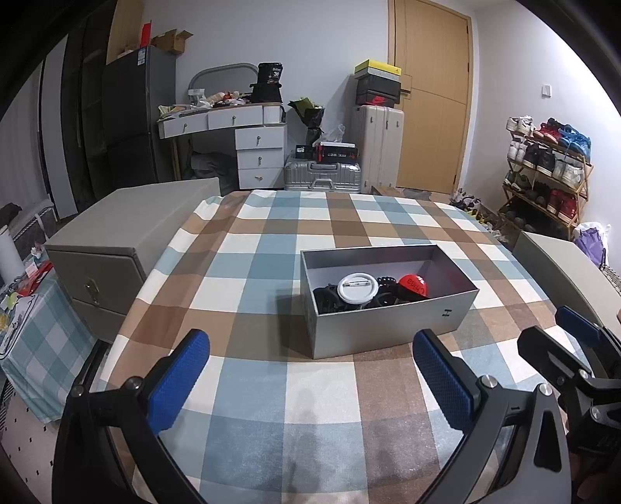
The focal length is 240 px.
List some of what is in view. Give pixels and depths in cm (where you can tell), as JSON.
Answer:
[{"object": "checked tablecloth", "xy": [272, 248], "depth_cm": 37.9}, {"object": "grey drawer cabinet", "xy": [117, 248], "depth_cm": 29.3}, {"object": "white round badge", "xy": [357, 287], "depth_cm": 24.4}, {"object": "open grey box", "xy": [388, 330], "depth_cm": 20.9}, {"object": "shoe rack", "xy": [543, 171]}, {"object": "door", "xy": [427, 97], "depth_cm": 158.9}]

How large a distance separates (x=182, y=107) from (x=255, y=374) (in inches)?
78.89

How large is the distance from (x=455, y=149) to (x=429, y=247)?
2339 millimetres

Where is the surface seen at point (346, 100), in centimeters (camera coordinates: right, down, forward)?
(29.7, -139.1, 165.4)

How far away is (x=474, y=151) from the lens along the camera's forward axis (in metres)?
1.775

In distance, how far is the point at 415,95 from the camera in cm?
159.3

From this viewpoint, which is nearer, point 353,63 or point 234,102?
point 234,102

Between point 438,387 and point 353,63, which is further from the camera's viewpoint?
point 353,63

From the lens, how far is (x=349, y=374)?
0.674ft

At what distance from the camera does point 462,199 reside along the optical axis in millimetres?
1759

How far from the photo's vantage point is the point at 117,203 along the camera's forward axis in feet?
1.522

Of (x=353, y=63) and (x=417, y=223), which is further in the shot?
(x=353, y=63)

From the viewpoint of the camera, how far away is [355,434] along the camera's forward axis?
0.157 meters

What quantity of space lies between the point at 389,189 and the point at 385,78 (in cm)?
84.0

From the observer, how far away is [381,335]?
212mm

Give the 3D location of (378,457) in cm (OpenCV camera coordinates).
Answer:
(5.4, 15.2, 13.8)

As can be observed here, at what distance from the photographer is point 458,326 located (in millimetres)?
240

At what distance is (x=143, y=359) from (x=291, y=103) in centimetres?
187.6
